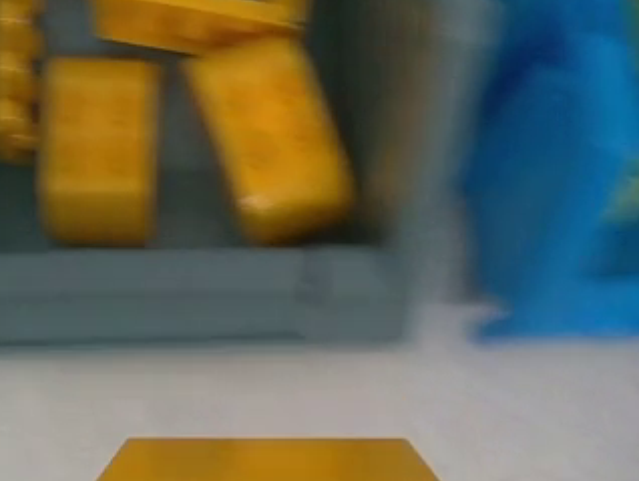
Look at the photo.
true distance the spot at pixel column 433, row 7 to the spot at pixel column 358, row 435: 0.145 meters.
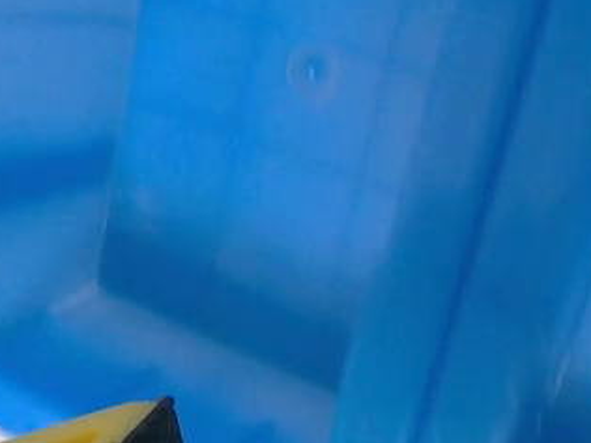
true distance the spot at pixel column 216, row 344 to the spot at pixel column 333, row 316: 0.044 meters.
